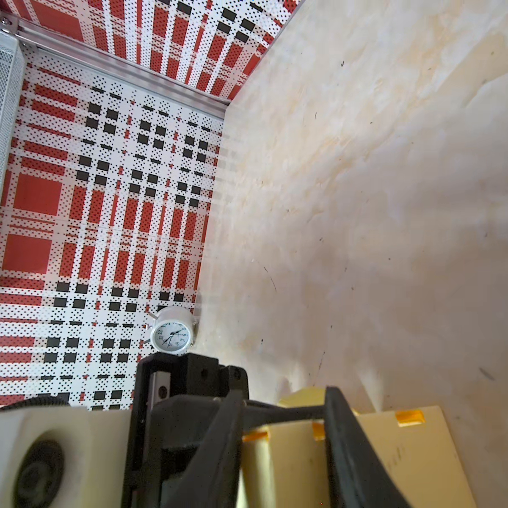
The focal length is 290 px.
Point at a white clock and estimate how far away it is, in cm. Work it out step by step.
Pixel: (172, 330)
Endpoints: (152, 326), (194, 333)
Apparent size = √((194 - 152)² + (333 - 326)²) = 43 px
Physical size ≈ 8.3 cm
Depth = focal length × physical size / apparent size = 290 × 8.3 / 43 = 56.0 cm
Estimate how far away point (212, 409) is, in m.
0.13
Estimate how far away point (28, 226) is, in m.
0.58
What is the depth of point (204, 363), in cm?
18.0
